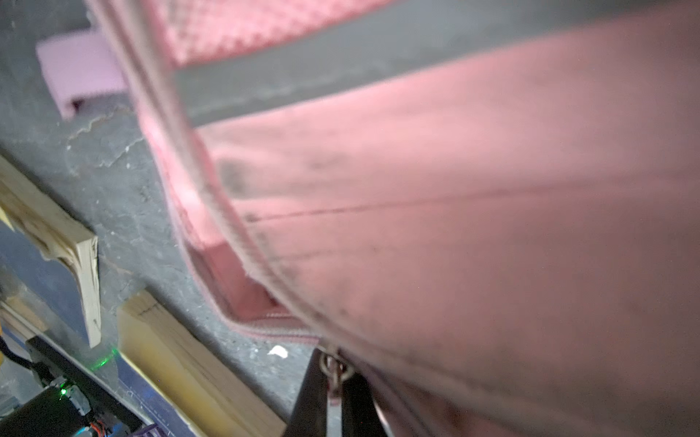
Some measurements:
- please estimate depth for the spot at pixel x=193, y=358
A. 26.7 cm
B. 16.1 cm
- B
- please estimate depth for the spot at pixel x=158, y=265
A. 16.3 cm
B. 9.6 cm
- A
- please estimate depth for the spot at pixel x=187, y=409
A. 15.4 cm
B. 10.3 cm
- A
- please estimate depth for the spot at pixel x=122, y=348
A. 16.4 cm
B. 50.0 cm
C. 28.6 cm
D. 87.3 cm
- A
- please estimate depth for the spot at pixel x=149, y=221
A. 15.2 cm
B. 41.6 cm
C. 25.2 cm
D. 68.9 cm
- A
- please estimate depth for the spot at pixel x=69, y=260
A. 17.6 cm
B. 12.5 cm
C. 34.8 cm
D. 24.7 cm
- A
